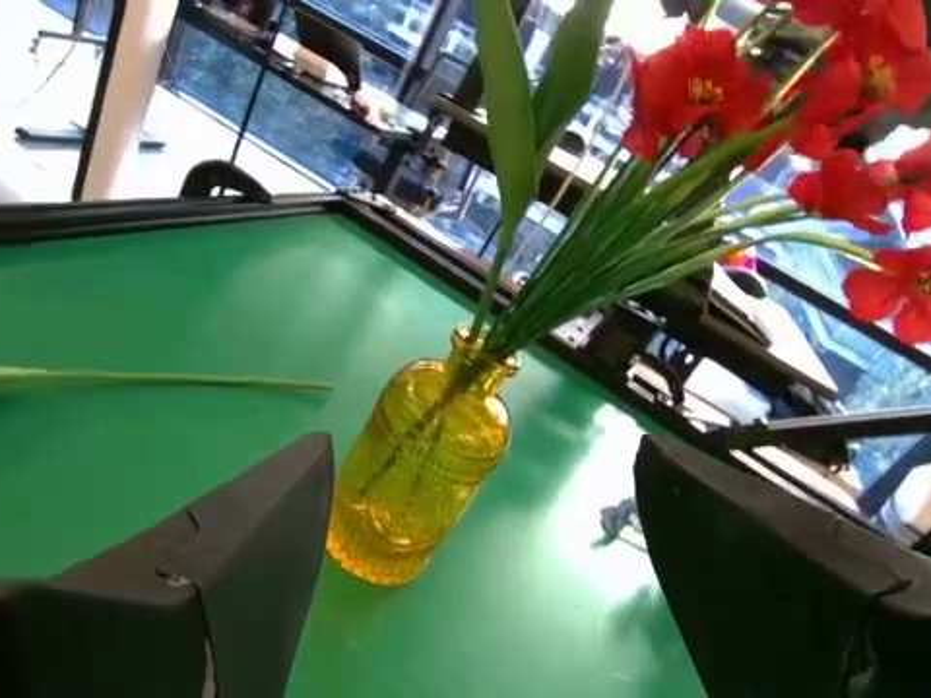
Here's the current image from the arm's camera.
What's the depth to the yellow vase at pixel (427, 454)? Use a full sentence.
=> Relative to the camera, the yellow vase at pixel (427, 454) sits at a depth of 28.3 centimeters.
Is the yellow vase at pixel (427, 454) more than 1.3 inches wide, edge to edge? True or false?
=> True.
